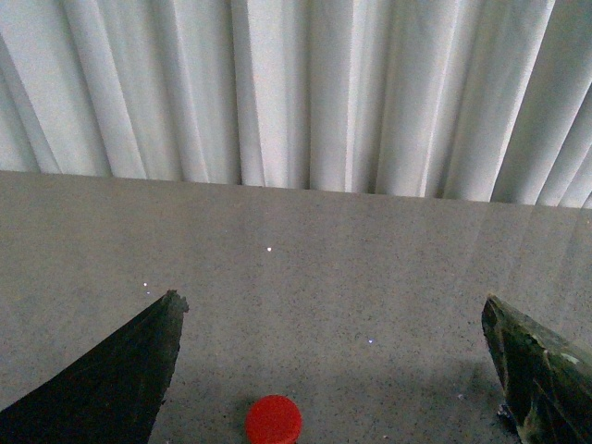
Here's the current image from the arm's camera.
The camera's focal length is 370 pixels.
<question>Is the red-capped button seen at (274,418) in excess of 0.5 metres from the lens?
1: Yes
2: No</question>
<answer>2</answer>
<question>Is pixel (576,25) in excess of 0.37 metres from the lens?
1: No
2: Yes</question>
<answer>2</answer>
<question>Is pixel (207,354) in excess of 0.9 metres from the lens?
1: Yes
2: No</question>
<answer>2</answer>
